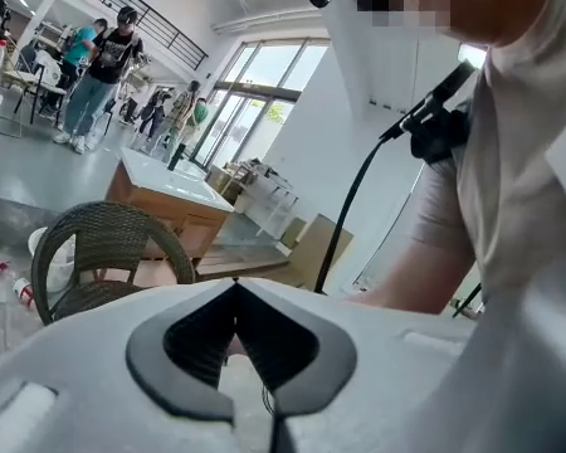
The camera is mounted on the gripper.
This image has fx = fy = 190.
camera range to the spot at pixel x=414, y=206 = 2.69 m
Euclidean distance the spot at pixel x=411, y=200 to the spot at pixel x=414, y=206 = 0.10 m
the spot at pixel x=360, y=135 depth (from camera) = 2.89 m
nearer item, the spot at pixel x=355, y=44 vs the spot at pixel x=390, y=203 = the spot at pixel x=355, y=44
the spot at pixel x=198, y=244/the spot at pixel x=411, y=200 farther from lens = the spot at pixel x=411, y=200
